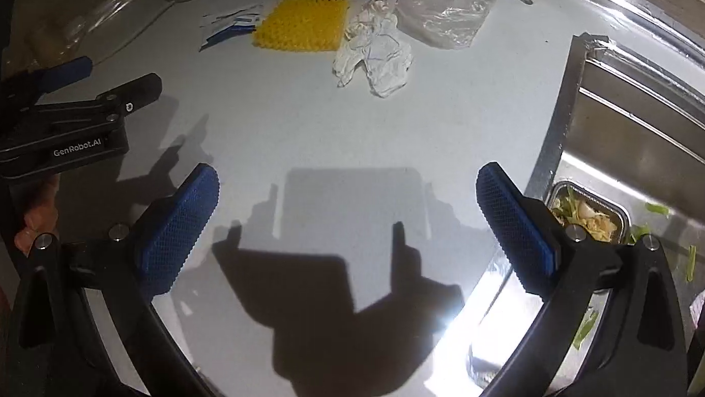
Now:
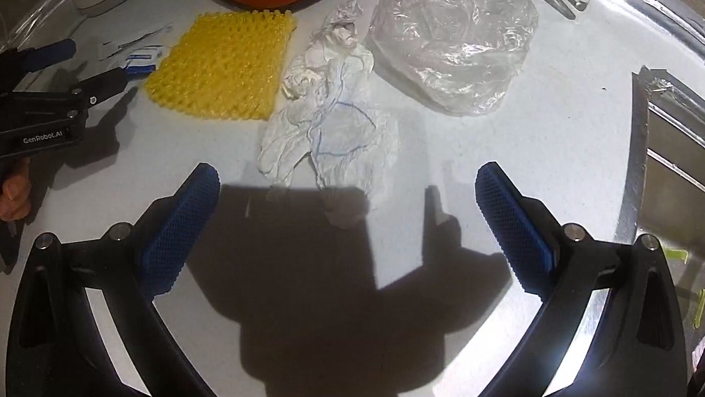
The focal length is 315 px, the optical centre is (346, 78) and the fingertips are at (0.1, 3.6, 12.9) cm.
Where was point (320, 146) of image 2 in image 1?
[370, 55]
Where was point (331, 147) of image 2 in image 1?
[376, 55]
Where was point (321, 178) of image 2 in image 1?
[370, 72]
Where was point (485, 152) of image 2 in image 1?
[461, 67]
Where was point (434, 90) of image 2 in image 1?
[430, 32]
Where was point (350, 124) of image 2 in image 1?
[386, 44]
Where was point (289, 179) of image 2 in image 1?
[351, 74]
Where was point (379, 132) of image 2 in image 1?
[401, 48]
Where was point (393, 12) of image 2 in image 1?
out of view
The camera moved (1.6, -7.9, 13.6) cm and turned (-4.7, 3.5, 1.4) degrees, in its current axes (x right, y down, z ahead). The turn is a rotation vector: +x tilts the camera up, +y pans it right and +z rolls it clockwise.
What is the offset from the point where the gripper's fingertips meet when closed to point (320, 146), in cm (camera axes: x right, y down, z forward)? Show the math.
In image 1: (370, 55)
Lens distortion: small
Without the rotation = (370, 55) rotated by (4.7, -3.5, -1.4) degrees = (350, 29)
Parallax in y = 29 - 146 = -117 px
Pixels from centre = 29 - 78 = -49 px
Depth = (focal length · move down - pixels from centre · move ahead) / parallax = (315 · (-7.9) - (-49) · 13.6) / (-117) = (-2488.5 - (-666.4)) / (-117) = -1822.1 / (-117) = 15.6 cm
Right of the camera = (x - centre x) · depth / focal length = (320 - 346) · 15.6 / 315 = -1.3 cm
Down from the camera = (y - centre y) · depth / focal length = (146 - 78) · 15.6 / 315 = 3.4 cm
From the fingertips = (right, down, depth) - fingertips = (-1.3, 3.4, 15.6) - (0.1, 3.6, 12.9) = (-1.4, -0.2, 2.7) cm
Would closing now pinch that exact spot? no
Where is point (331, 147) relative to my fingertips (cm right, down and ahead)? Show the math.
In image 1: (376, 55)
Lens distortion: small
Without the rotation = (376, 55) rotated by (4.7, -3.5, -1.4) degrees = (356, 28)
Parallax in y = 28 - 147 = -119 px
Pixels from centre = 28 - 78 = -50 px
Depth = (focal length · move down - pixels from centre · move ahead) / parallax = (315 · (-7.9) - (-50) · 13.6) / (-119) = (-2488.5 - (-680)) / (-119) = -1808.5 / (-119) = 15.2 cm
Right of the camera = (x - centre x) · depth / focal length = (331 - 346) · 15.2 / 315 = -0.7 cm
Down from the camera = (y - centre y) · depth / focal length = (147 - 78) · 15.2 / 315 = 3.3 cm
From the fingertips = (right, down, depth) - fingertips = (-0.7, 3.3, 15.2) - (0.1, 3.6, 12.9) = (-0.8, -0.3, 2.3) cm
Would closing now pinch that exact spot? no
